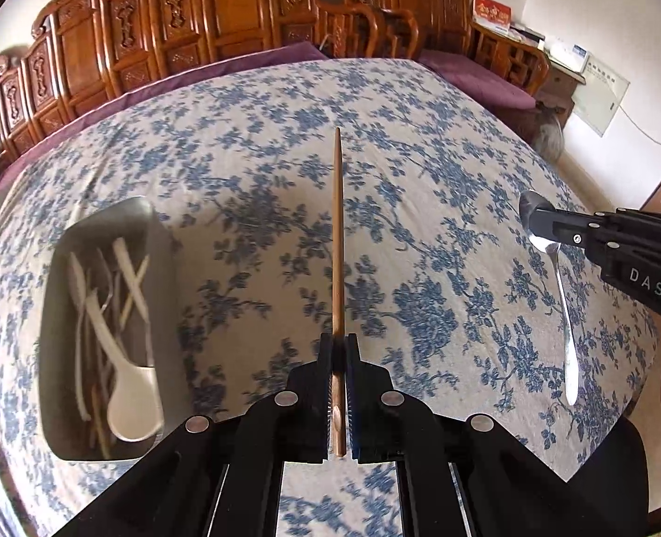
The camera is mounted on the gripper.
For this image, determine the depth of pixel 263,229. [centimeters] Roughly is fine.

It's about 26 centimeters away.

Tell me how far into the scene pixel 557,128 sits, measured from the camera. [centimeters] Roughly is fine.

Depth: 113 centimeters.

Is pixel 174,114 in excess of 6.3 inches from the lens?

yes

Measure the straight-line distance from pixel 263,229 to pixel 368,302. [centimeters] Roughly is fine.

About 12 centimeters apart.

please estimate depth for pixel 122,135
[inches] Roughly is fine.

Its depth is about 15 inches.

